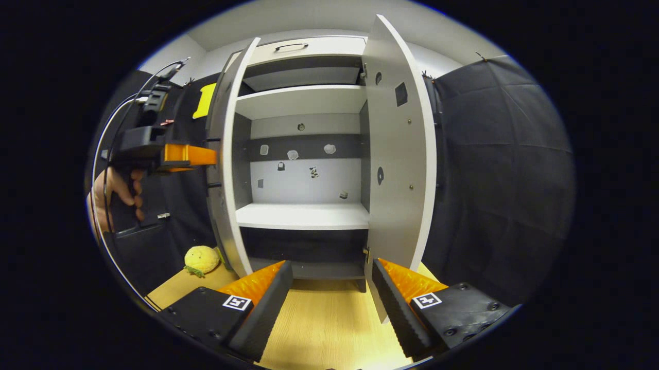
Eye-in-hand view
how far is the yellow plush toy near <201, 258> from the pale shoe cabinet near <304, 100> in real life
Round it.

Around 85 cm

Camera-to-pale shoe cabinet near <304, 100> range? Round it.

Around 49 cm

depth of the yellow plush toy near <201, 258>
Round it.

Around 49 cm

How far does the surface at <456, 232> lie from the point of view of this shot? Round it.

Around 73 cm

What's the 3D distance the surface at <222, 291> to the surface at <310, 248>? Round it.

Around 60 cm

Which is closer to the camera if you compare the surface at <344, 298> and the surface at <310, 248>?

The surface at <344, 298>

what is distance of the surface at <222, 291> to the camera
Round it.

Around 7 cm

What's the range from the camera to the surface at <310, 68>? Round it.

Around 46 cm

